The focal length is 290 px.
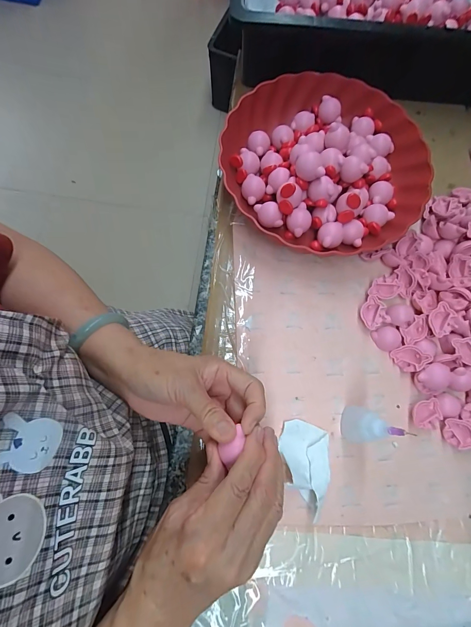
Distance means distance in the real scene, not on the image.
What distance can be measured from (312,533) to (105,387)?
0.24 metres

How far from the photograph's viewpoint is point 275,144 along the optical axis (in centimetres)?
38.6

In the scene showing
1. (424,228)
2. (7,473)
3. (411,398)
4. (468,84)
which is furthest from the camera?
(468,84)

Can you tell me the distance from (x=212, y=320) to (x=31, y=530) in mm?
223

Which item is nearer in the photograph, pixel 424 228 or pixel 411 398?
pixel 411 398

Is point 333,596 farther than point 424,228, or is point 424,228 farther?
point 424,228

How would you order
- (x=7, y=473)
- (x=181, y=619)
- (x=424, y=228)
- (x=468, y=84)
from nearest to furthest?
(x=7, y=473) → (x=181, y=619) → (x=424, y=228) → (x=468, y=84)

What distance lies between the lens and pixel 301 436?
0.30m

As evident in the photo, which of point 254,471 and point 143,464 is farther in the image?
point 143,464

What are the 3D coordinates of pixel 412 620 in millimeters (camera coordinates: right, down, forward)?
(164, 284, 272)

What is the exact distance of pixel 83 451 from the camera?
0.669 feet

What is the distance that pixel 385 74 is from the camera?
40.8 cm

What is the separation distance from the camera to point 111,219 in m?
1.29

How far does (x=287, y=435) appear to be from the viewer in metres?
0.30

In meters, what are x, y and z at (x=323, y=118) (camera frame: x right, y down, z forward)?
(0.120, -0.265, 0.398)

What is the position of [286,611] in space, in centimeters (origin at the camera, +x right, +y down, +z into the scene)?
(4.7, 27.3, 26.9)

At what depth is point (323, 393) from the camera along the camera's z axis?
32.2 cm

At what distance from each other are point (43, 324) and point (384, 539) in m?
0.36

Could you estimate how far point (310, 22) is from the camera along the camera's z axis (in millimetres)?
338

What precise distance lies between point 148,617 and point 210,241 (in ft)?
1.11

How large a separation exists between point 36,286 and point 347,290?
335mm

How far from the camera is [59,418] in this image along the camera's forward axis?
0.647ft

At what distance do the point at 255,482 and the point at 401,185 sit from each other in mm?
386
